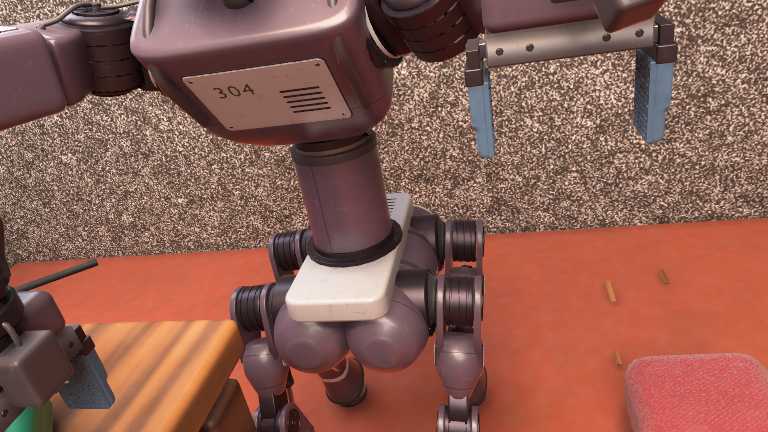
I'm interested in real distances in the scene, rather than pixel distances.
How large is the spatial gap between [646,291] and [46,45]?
5.624ft

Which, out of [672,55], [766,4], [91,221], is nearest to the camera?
[672,55]

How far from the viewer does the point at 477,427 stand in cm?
101.6

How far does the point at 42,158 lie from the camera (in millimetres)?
2426

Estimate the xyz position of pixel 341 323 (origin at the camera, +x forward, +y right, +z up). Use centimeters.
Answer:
(102.1, -7.9, -19.9)

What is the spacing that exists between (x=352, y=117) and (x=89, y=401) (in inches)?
20.15

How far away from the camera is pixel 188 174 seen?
2339 mm

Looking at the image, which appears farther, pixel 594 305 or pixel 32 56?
pixel 594 305

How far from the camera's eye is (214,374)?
1.897 ft

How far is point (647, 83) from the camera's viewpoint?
1.114ft

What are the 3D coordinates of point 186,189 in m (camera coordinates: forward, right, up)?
(2.377, -0.850, 0.114)

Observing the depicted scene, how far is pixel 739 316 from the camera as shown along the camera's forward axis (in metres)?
1.591

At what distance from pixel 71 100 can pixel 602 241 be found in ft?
5.988

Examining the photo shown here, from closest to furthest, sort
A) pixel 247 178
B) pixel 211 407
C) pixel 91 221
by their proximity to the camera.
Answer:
1. pixel 211 407
2. pixel 247 178
3. pixel 91 221

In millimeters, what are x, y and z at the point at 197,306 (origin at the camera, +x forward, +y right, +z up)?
(2122, -717, -348)

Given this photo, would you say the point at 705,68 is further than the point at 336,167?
Yes

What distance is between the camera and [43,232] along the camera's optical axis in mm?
2630

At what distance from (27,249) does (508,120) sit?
7.742 feet

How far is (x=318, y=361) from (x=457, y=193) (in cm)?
128.3

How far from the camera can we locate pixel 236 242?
246.7 centimetres

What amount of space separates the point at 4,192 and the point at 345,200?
229.7 cm

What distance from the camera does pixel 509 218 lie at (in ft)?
7.171

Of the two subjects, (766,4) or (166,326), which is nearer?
(166,326)
